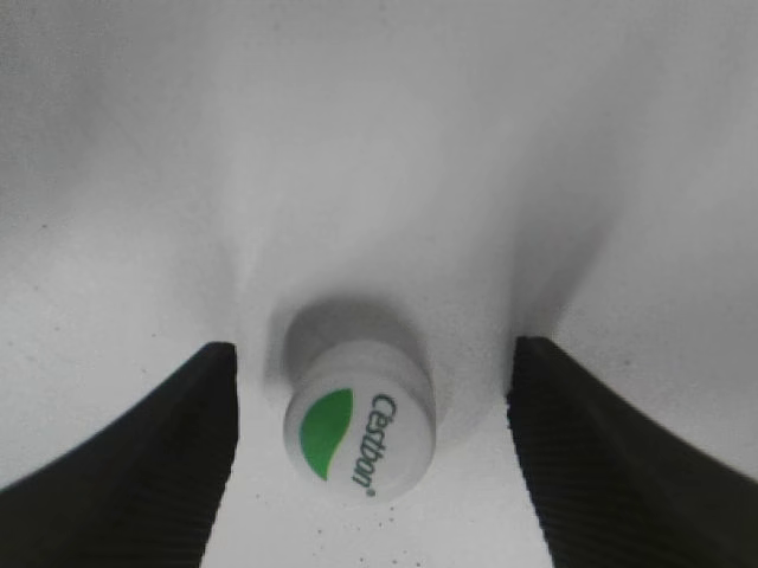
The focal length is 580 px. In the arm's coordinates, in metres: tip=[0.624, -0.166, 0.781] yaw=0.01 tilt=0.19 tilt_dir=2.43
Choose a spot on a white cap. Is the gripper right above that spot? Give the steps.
White cap: pixel (359, 423)
Spot straight below the gripper: (376, 384)
Offset right in the picture ≈ -0.002 m
Offset up in the picture ≈ -0.003 m
Picture right, in the arm's axes = (cos(yaw), sin(yaw)) = (cos(0.01), sin(0.01)) = (1.000, 0.010)
Picture up, in the arm's axes = (-sin(yaw), cos(yaw)) = (-0.010, 1.000)
Move = offset right × picture right + offset up × picture up = -0.002 × (1.000, 0.010) + (-0.003) × (-0.010, 1.000) = (-0.002, -0.003) m
Target = tip + move = (0.624, -0.166) + (-0.002, -0.003) = (0.622, -0.169) m
Length of the move = √((-0.002)² + (-0.003)²) = 0.004 m
Lined up (within 0.02 m)? 0.004 < 0.02, so yes
